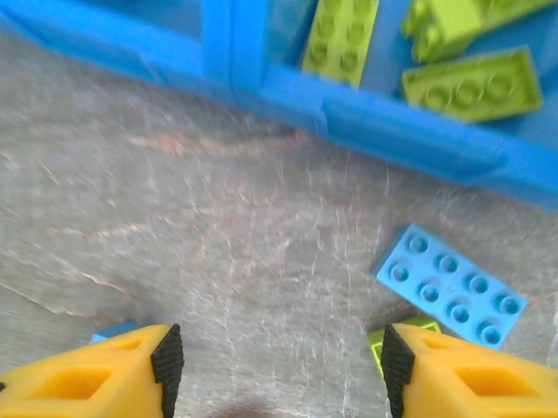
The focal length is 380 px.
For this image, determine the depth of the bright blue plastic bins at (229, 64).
Close to 14.9 cm.
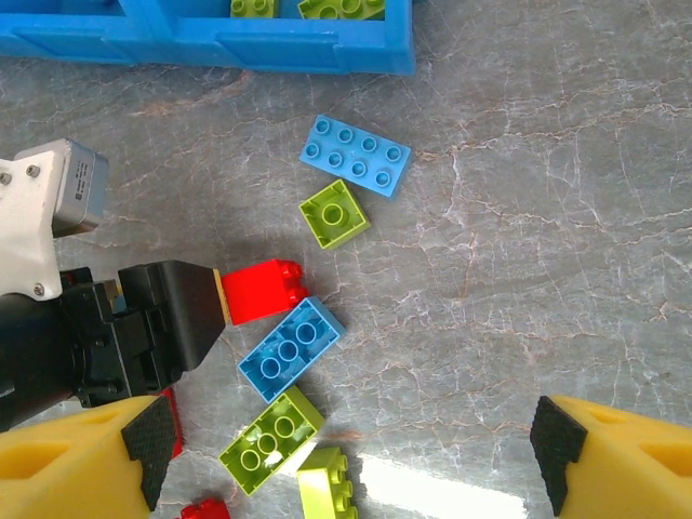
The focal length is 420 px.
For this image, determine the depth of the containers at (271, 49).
Close to 24.5 cm.
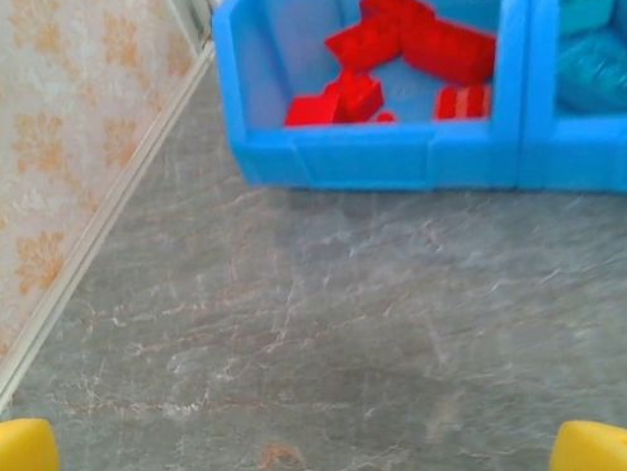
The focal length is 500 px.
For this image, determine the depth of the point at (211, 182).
Close to 35.8 cm.
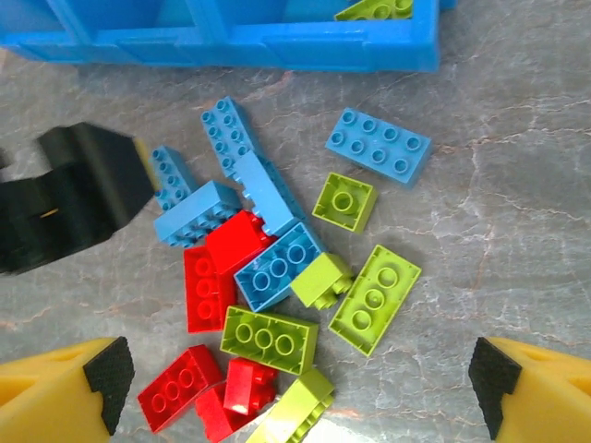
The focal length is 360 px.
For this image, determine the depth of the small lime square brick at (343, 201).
Close to 24.7 cm.
